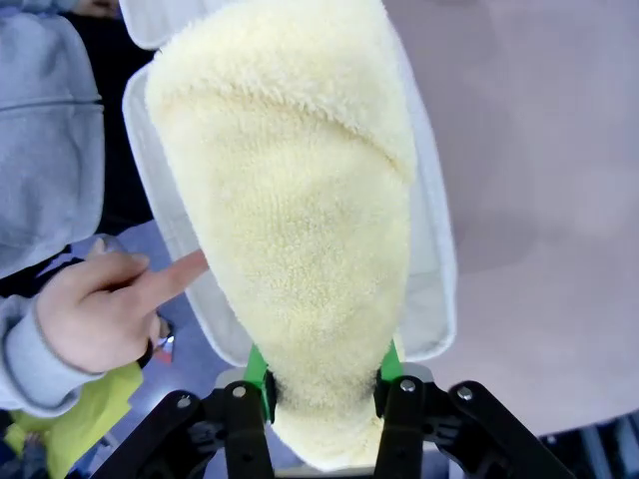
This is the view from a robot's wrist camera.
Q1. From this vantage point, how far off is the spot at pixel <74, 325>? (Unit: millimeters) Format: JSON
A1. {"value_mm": 193}

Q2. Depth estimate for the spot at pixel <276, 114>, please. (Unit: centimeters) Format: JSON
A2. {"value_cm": 7.5}

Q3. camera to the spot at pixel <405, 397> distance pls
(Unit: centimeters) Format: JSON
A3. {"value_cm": 9.9}

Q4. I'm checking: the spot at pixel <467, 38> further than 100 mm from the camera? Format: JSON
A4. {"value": true}

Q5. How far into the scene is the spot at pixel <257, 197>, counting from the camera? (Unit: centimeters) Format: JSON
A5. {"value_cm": 8.5}

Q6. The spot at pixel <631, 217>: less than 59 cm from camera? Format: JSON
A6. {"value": true}

